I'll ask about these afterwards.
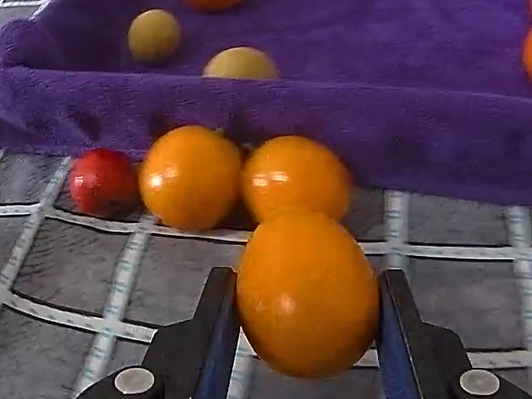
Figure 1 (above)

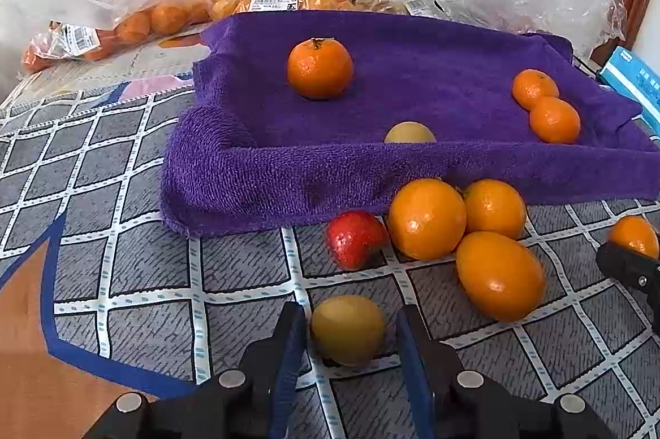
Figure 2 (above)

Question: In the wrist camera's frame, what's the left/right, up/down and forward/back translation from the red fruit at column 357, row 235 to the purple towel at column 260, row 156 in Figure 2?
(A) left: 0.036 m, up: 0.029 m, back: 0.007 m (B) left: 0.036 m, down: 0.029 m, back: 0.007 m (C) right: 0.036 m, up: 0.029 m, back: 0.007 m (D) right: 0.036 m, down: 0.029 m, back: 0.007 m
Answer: A

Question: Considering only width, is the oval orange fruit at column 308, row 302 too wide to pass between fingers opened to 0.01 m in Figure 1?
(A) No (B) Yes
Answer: B

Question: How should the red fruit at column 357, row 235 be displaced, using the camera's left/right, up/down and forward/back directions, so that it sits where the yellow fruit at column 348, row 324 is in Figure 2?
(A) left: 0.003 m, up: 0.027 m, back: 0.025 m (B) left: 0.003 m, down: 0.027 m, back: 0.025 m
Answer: B

